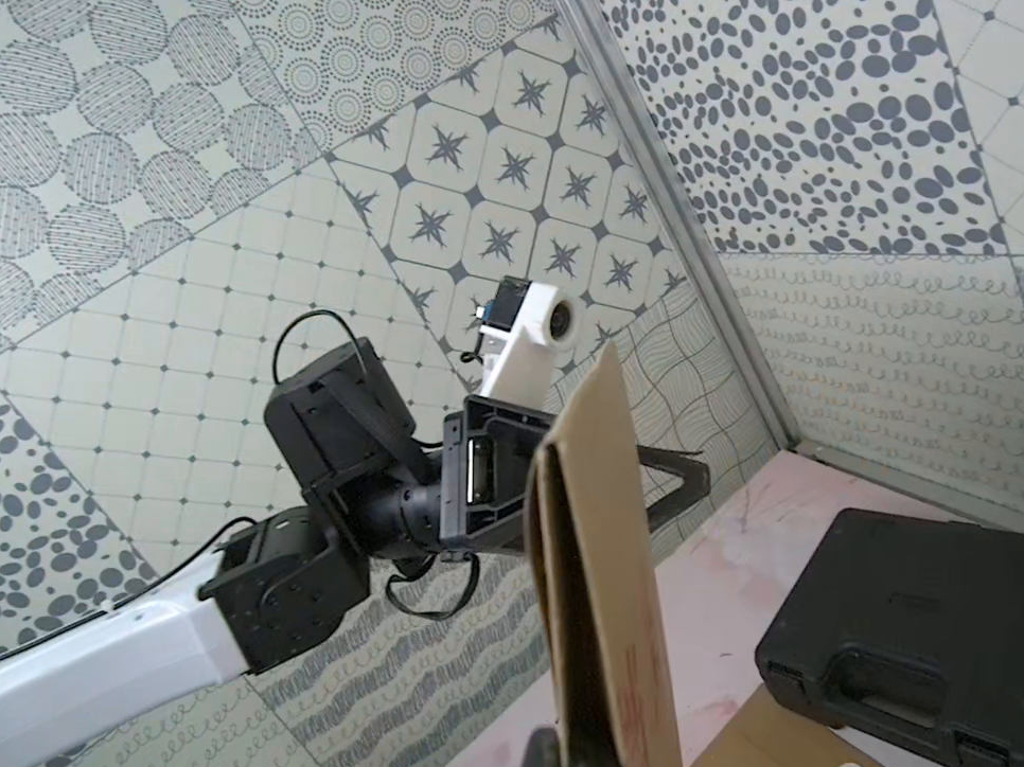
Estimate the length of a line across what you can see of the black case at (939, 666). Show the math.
True size ~ 18.4 cm
Opposite edges: (905, 748), (998, 530)
Apparent size = sqrt((998 - 905)**2 + (748 - 530)**2) = 237 px
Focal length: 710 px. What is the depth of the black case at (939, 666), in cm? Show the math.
Distance = focal length * true size / apparent size = 710 * 18.4 / 237 = 55.1 cm
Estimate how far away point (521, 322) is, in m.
0.39
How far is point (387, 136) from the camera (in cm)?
74.7
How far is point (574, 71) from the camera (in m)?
0.82
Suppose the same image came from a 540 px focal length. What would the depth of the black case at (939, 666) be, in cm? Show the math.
Distance = focal length * true size / apparent size = 540 * 18.4 / 237 = 41.9 cm
